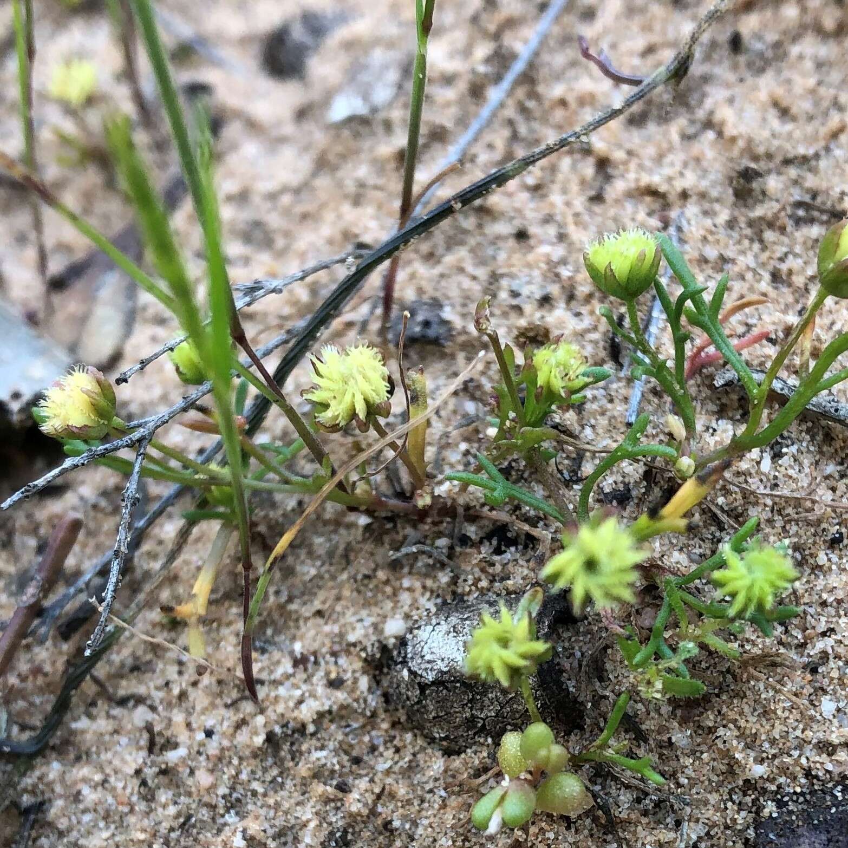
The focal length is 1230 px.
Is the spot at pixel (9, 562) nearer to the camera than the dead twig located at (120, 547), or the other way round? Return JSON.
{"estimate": "dead twig located at (120, 547)"}

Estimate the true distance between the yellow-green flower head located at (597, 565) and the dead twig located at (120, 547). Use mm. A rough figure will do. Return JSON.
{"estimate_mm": 39}

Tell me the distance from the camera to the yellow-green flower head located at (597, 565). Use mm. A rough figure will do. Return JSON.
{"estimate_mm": 80}

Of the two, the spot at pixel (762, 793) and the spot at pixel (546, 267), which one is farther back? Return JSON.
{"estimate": "spot at pixel (546, 267)"}

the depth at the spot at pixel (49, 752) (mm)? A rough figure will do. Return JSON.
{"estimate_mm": 107}

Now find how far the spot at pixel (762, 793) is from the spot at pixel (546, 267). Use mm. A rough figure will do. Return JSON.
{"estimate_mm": 52}

